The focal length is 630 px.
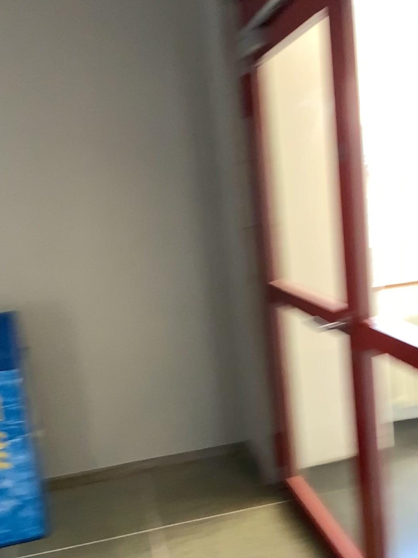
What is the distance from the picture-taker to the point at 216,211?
351 centimetres

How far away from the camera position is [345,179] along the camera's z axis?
196 centimetres

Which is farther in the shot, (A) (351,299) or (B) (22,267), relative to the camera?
(B) (22,267)

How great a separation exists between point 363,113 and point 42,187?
1.78 m

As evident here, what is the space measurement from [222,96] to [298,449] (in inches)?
74.6

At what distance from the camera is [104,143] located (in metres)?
3.35

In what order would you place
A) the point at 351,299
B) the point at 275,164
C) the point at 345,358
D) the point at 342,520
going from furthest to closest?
the point at 345,358, the point at 275,164, the point at 342,520, the point at 351,299

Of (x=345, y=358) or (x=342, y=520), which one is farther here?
(x=345, y=358)

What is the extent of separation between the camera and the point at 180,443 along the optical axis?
3.64 metres

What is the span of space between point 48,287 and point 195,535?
58.7 inches

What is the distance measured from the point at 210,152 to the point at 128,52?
66cm

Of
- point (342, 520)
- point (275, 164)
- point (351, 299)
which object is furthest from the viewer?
point (275, 164)

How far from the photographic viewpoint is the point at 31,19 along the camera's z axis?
320cm

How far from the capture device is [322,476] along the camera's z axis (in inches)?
128

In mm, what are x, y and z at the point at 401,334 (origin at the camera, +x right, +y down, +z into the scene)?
(557, 161, 1802)

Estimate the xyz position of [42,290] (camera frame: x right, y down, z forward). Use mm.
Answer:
(-892, 64, 3381)

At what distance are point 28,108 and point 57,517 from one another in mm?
2075

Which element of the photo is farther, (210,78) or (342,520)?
(210,78)

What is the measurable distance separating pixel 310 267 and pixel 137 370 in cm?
113

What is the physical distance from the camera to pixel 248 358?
361 centimetres

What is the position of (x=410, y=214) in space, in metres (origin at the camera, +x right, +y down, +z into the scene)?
(1.28, -0.41, 4.00)

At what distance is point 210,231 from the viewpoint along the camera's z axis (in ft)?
11.5

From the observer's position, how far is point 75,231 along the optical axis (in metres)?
3.38
